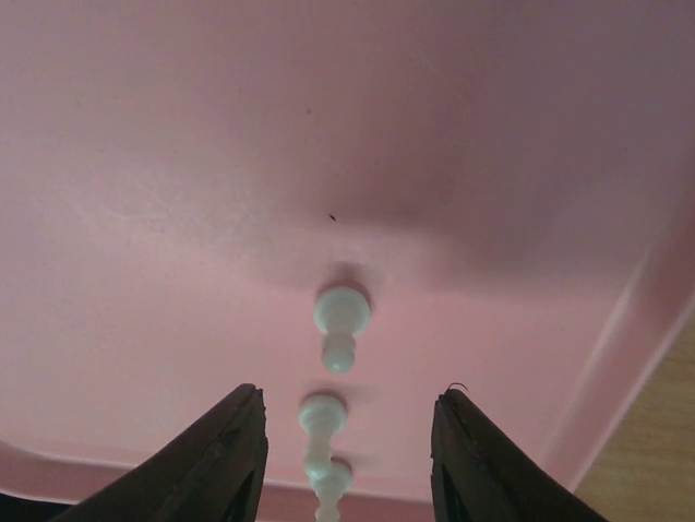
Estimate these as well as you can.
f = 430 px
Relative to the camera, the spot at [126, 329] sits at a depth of 12.9 cm.
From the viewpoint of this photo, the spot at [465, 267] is 11.3 cm away.
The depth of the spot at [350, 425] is 14.6 cm.
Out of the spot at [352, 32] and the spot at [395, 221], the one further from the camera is the spot at [395, 221].
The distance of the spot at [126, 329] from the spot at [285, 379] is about 5.1 cm.
